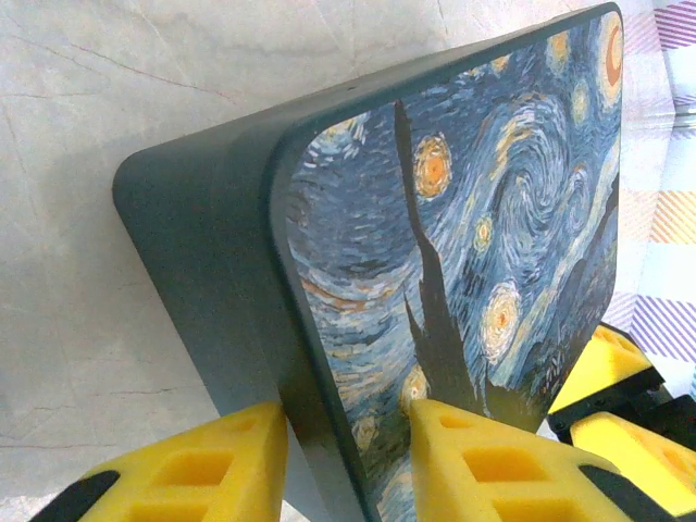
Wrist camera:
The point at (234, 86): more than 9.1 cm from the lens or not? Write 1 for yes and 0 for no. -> 1
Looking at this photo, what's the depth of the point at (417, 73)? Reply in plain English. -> 7.8 cm or so.
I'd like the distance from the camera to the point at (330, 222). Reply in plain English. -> Roughly 6.7 cm.
